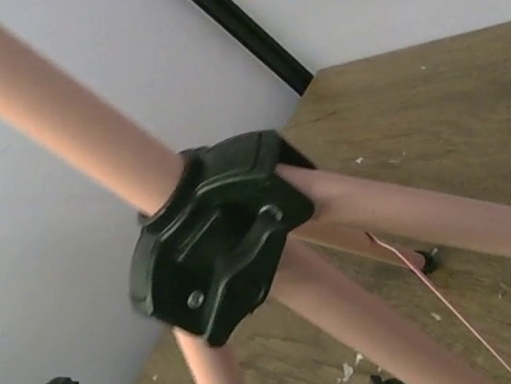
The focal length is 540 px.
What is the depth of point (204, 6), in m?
0.79
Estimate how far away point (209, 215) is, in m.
0.14
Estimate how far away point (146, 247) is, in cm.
14.5
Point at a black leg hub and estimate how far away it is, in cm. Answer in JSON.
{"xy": [213, 236], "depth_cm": 13.8}
